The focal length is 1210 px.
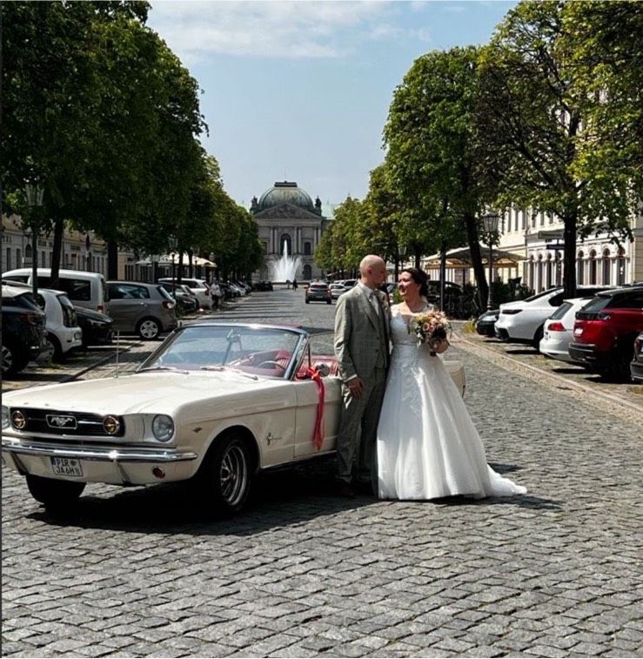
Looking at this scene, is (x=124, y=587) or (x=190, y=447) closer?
(x=124, y=587)

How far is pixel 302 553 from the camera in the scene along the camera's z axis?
7.44 m

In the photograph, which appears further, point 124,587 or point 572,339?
point 572,339

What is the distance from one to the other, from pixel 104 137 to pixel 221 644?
92.2 ft

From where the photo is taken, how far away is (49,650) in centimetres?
529

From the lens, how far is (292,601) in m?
6.21

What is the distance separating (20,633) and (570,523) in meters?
4.31

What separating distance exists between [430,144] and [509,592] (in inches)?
1638

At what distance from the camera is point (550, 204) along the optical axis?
31.9 m

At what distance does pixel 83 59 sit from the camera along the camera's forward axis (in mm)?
24656

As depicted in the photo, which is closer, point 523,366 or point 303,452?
point 303,452

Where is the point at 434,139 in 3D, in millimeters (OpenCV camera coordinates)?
(4359, -7309, 46812)

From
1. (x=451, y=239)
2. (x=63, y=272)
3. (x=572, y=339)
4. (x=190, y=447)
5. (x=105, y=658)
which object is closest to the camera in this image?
(x=105, y=658)

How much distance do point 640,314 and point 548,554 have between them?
15.3 m

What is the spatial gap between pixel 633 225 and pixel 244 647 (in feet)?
172

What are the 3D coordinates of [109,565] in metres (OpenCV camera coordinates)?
(-1.24, 1.37, 7.08)

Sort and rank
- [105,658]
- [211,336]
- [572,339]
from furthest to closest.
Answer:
1. [572,339]
2. [211,336]
3. [105,658]

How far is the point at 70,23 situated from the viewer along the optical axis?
24.2 m

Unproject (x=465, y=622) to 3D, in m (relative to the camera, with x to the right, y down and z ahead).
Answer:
(0.69, 1.40, 5.80)

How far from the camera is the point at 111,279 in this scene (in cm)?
5100

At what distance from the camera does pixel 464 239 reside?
56844 mm

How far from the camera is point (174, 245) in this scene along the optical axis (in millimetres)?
55469

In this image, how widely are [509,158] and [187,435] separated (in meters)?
28.0
